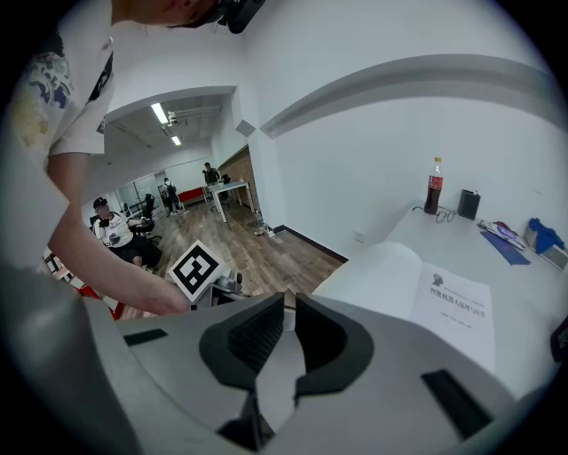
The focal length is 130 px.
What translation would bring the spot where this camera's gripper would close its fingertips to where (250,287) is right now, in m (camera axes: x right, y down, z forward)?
(-0.337, 0.538, 1.129)

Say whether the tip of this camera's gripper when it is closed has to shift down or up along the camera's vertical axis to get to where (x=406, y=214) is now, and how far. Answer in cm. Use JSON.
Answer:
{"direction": "up", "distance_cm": 10.9}

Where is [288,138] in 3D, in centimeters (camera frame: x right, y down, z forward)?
(3.7, -100.4, 134.4)

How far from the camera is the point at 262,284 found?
1255 millimetres

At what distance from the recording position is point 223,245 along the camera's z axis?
2.007 metres

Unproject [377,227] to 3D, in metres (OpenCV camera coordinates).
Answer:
(0.689, -0.004, 0.890)

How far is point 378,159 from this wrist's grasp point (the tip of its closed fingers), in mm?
998

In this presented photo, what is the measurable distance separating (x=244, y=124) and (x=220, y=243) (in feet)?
5.921

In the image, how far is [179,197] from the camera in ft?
16.316

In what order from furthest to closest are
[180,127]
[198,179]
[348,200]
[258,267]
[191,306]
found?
1. [198,179]
2. [180,127]
3. [258,267]
4. [348,200]
5. [191,306]

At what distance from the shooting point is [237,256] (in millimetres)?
1718

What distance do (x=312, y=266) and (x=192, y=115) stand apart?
4542mm

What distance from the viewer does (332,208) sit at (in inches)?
47.90

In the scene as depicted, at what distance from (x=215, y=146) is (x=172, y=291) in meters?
5.860

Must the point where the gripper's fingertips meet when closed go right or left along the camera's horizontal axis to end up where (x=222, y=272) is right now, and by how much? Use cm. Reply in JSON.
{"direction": "left", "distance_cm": 7.3}

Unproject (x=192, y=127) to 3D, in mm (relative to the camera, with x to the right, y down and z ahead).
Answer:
(-3436, -3679, 3650)

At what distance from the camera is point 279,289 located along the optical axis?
1.183 metres

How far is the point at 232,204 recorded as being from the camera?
13.459 feet

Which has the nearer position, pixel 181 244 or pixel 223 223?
pixel 181 244

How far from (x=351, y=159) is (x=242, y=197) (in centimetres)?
326.5

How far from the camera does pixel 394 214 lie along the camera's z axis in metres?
0.751

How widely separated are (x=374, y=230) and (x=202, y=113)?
4.558 meters

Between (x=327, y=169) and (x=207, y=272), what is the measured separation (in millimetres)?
1204

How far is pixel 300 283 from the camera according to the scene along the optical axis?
3.999ft

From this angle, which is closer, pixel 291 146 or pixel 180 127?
pixel 291 146

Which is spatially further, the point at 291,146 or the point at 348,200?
the point at 291,146

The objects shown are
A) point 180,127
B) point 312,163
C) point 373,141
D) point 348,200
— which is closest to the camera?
point 373,141
